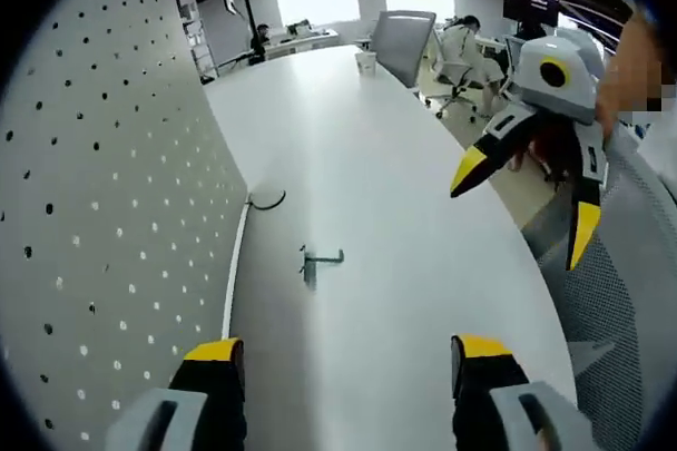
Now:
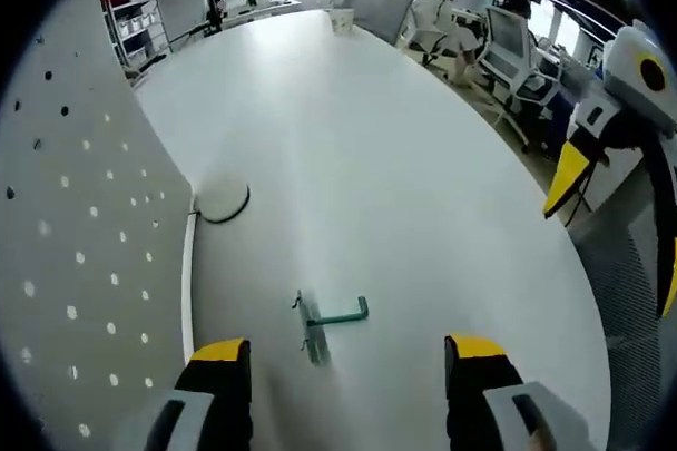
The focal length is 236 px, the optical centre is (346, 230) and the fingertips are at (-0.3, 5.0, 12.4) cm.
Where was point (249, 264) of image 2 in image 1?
[280, 232]
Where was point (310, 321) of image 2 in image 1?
[308, 258]
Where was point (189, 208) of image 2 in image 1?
[245, 200]
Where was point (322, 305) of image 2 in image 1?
[317, 252]
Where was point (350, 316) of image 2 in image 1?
[332, 259]
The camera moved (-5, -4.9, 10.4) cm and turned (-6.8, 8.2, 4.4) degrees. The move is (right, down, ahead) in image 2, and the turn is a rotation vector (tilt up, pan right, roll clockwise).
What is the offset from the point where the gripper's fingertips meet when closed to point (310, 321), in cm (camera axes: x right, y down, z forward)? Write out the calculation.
In image 1: (308, 258)
Lens distortion: small
Without the rotation = (308, 258) rotated by (6.8, -8.2, -4.4) degrees = (274, 235)
Disparity in y = 235 - 321 = -86 px
Pixels from centre = 235 - 230 = 5 px
Depth = (focal length × move down - pixels from centre × move ahead) / disparity = (236 × (-4.9) - 5 × 10.4) / (-86) = (-1156.4 - 52) / (-86) = -1208.4 / (-86) = 14.1 cm
Right of the camera ≈ -2.3 cm
Down from the camera ≈ 5.7 cm
Offset = (right, down, depth) - fingertips = (-2.3, 5.7, 14.1) - (-0.3, 5.0, 12.4) = (-2.0, 0.7, 1.7) cm
Between the fingers? no
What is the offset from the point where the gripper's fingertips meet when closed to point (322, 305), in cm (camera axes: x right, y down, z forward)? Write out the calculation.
In image 1: (317, 252)
Lens distortion: small
Without the rotation = (317, 252) rotated by (6.8, -8.2, -4.4) degrees = (283, 228)
Disparity in y = 228 - 305 = -77 px
Pixels from centre = 228 - 230 = -2 px
Depth = (focal length × move down - pixels from centre × move ahead) / disparity = (236 × (-4.9) - (-2) × 10.4) / (-77) = (-1156.4 - (-20.8)) / (-77) = -1135.6 / (-77) = 14.7 cm
Right of the camera ≈ -1.6 cm
Down from the camera ≈ 4.9 cm
Offset = (right, down, depth) - fingertips = (-1.6, 4.9, 14.7) - (-0.3, 5.0, 12.4) = (-1.3, -0.1, 2.3) cm
Between the fingers? no
